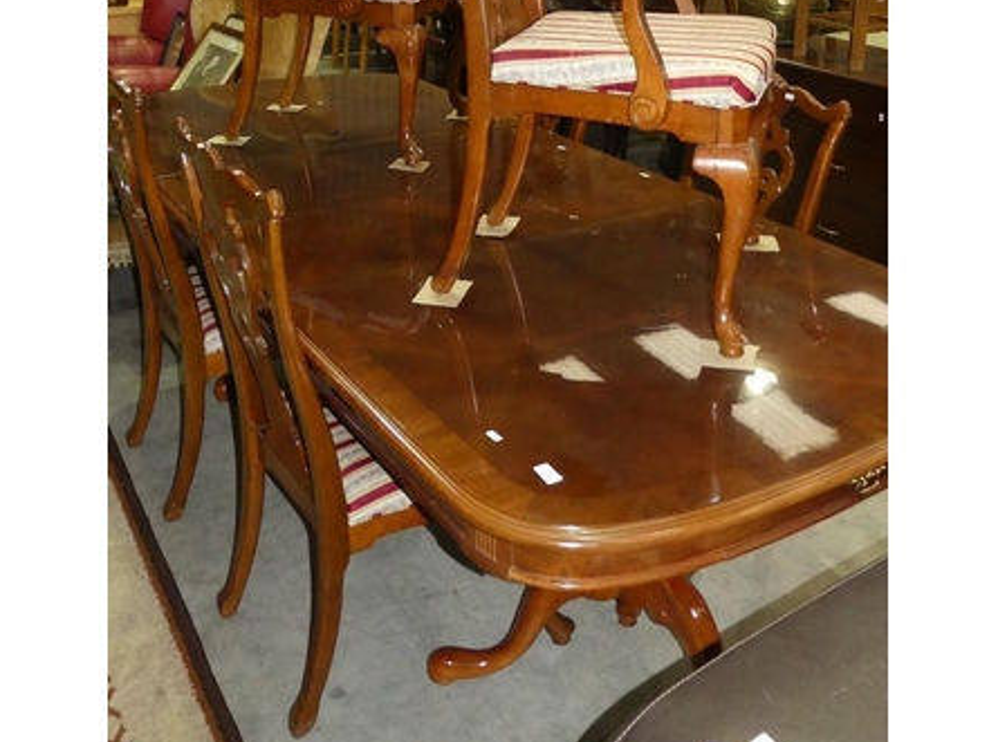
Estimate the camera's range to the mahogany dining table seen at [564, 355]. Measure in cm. 252.8
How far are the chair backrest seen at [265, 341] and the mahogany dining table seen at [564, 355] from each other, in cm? 48.8
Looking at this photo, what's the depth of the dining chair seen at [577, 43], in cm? 269.9
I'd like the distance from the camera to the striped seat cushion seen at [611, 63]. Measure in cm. 263.5
